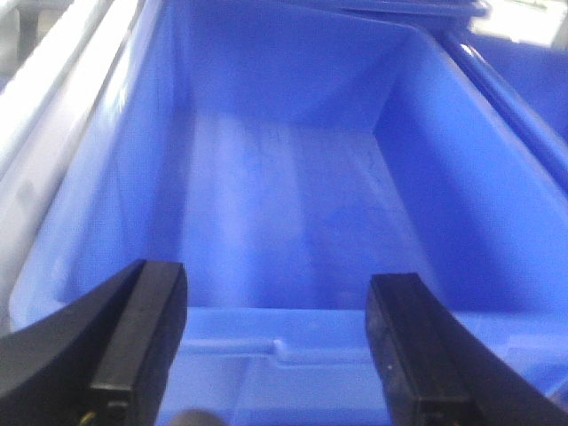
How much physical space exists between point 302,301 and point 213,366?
21.2 centimetres

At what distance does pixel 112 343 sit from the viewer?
8.8 centimetres

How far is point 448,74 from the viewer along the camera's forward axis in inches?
19.68

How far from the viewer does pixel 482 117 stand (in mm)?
431

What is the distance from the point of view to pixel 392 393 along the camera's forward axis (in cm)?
9.1

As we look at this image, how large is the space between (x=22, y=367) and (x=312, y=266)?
0.408 meters

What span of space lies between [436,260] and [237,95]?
0.352 meters

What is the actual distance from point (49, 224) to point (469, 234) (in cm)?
36.9

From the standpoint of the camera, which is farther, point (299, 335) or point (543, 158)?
point (543, 158)

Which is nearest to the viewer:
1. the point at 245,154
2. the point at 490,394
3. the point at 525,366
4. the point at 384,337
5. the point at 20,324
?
the point at 490,394

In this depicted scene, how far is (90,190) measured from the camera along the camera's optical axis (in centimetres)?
26.5

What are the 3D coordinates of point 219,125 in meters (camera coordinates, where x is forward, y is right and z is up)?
(0.637, -0.080, 0.100)

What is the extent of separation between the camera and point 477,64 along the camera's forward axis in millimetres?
506

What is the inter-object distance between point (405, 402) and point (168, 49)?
0.544 metres

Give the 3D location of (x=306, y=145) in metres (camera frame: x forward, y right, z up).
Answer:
(0.635, 0.046, 0.072)

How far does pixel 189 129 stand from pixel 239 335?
44.7 centimetres

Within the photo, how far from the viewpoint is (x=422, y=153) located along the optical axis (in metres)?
0.538

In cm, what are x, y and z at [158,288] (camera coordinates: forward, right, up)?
(10.6, -2.8, -2.3)

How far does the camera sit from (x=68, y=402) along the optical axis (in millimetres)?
74

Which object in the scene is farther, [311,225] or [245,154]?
[245,154]

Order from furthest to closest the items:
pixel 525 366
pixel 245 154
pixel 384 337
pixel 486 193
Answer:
pixel 245 154 > pixel 486 193 > pixel 525 366 > pixel 384 337

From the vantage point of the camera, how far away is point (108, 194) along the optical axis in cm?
29.3

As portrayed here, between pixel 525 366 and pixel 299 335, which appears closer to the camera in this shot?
pixel 299 335
